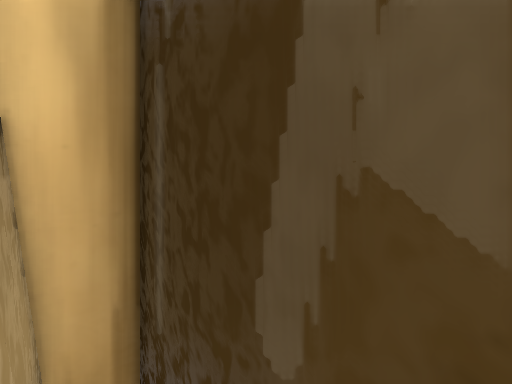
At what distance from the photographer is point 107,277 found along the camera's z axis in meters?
0.510

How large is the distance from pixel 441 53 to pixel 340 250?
84mm

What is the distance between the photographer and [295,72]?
0.556 feet

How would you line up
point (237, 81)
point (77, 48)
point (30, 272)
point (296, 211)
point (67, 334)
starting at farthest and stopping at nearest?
point (67, 334), point (30, 272), point (77, 48), point (237, 81), point (296, 211)

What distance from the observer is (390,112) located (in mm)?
126

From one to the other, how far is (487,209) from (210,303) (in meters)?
0.235

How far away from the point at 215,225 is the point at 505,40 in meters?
0.211

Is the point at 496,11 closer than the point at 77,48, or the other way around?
the point at 496,11

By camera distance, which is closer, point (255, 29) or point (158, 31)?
point (255, 29)

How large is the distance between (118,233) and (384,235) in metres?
0.429

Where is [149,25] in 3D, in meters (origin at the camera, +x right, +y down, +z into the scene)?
(-0.108, -0.169, 0.367)

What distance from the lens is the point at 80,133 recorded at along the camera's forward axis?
1.361ft

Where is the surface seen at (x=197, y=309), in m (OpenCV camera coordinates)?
(-0.053, 0.106, 0.324)

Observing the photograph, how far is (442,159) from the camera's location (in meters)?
0.111

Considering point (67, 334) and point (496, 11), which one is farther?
point (67, 334)

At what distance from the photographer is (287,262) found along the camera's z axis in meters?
0.191

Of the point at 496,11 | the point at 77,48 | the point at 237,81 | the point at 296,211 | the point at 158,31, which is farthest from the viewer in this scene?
the point at 77,48

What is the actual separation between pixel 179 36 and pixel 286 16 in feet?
0.504

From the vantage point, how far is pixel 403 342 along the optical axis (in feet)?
0.429

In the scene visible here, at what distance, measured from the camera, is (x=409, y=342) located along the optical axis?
128 mm

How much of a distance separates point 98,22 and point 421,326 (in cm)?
40.6

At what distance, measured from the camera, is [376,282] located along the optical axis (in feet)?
0.456

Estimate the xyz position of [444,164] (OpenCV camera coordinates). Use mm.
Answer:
(58, -8, 111)
